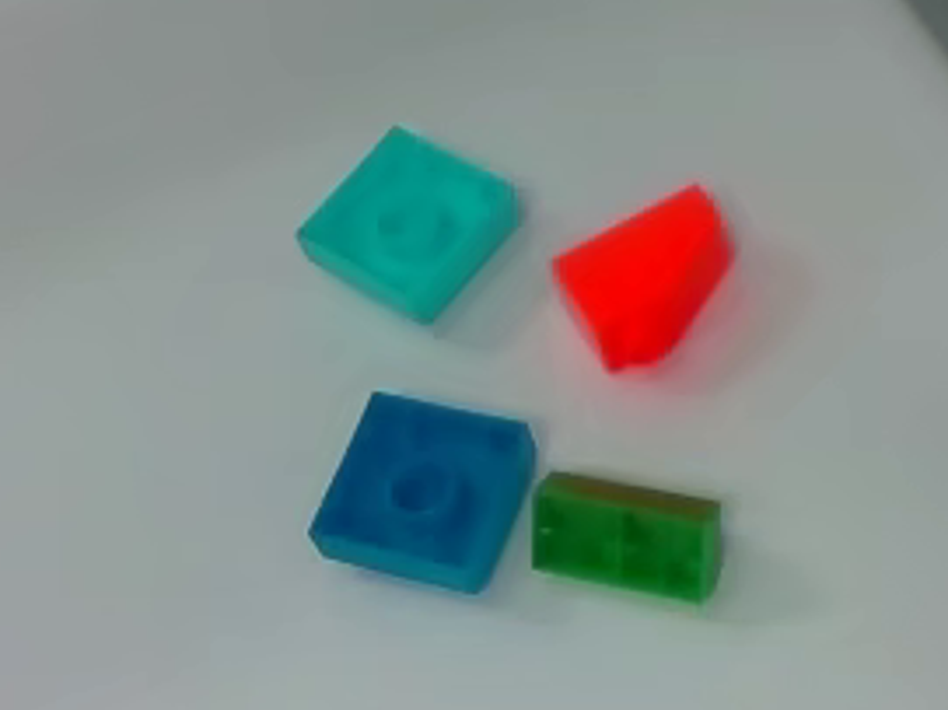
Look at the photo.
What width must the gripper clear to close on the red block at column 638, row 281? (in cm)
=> 2.3 cm
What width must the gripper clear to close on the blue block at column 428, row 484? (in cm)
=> 3.4 cm
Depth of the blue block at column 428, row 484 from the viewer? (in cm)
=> 37.8 cm
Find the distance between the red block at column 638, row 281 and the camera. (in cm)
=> 38.5 cm
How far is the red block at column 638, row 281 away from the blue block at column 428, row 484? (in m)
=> 0.053 m
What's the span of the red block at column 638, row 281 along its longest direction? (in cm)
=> 3.3 cm
